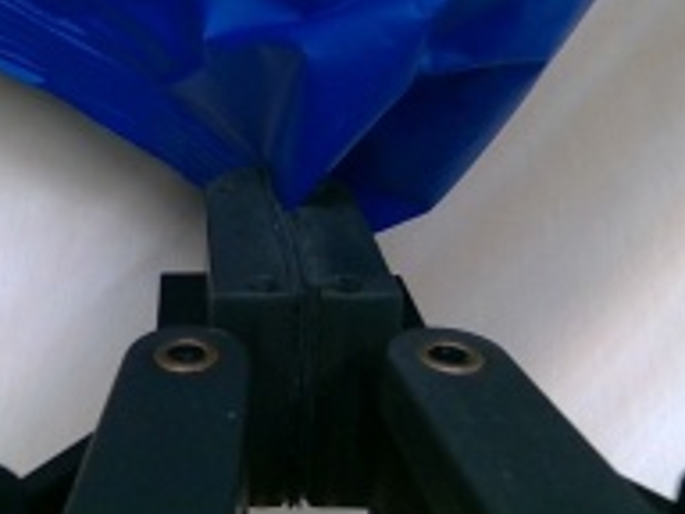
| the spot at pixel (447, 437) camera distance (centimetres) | 6.4 |
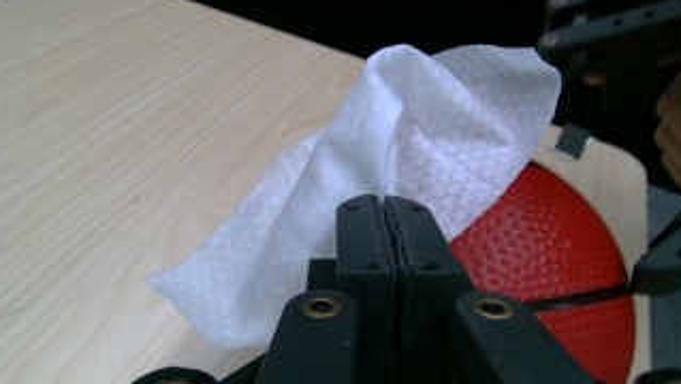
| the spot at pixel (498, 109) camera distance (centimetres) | 14.0 |
